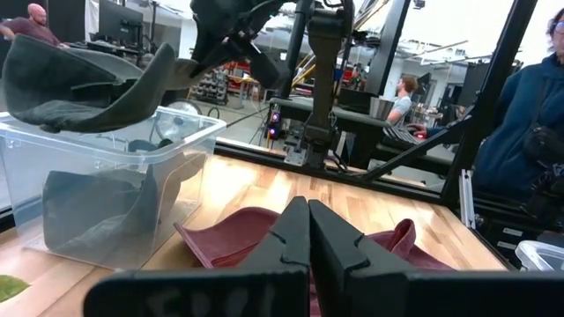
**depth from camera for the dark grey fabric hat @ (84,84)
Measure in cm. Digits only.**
28.6

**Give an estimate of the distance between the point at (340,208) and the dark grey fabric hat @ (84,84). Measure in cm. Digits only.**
48.7

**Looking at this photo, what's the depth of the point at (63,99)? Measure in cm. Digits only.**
28.0

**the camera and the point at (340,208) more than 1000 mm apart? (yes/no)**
No.

